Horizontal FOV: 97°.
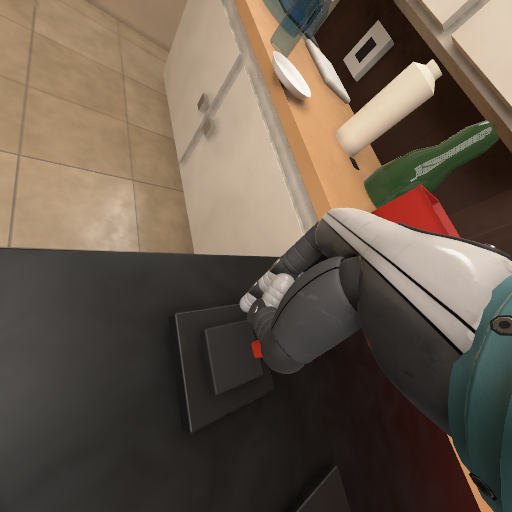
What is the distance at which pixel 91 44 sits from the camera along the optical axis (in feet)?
4.893

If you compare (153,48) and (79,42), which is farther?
(153,48)

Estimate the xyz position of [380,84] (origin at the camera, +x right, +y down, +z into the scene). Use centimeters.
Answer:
(94.9, -130.8, 171.0)

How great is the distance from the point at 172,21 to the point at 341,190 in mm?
2273

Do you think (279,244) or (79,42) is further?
(79,42)

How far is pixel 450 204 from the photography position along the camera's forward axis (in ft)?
4.548

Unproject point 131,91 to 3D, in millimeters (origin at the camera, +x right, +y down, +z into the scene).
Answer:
(-858, -1134, 1545)

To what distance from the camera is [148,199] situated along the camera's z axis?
4.235 ft

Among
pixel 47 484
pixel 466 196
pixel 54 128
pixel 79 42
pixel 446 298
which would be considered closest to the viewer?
pixel 446 298

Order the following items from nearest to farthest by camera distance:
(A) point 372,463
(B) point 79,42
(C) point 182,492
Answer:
(C) point 182,492 → (A) point 372,463 → (B) point 79,42

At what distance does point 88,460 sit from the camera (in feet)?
0.462

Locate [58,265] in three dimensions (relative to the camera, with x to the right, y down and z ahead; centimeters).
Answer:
(-15.0, 0.7, 17.1)

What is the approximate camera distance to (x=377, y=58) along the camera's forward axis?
170.9 centimetres

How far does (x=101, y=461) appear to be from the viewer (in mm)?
144

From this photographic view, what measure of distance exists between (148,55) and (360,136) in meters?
1.971

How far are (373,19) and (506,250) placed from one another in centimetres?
195.6

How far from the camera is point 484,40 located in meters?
0.942

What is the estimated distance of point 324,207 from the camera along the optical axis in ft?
2.005

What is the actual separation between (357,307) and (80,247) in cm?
121.7

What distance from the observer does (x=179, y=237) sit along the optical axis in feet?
4.322

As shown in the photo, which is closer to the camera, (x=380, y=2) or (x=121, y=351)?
(x=121, y=351)

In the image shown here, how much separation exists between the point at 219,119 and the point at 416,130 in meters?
1.366

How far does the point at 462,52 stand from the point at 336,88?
0.542m
